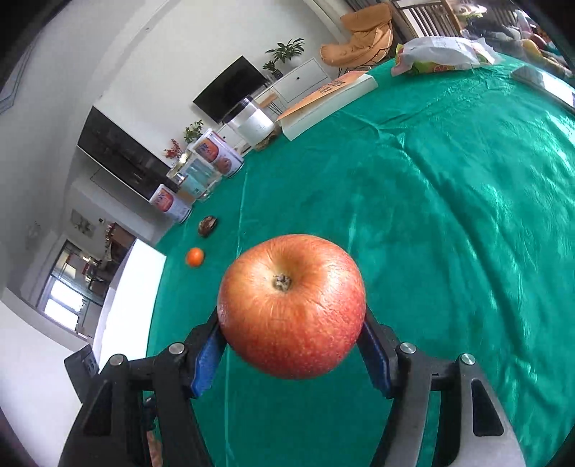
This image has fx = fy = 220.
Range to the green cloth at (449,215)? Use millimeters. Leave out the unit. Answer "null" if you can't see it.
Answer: 131
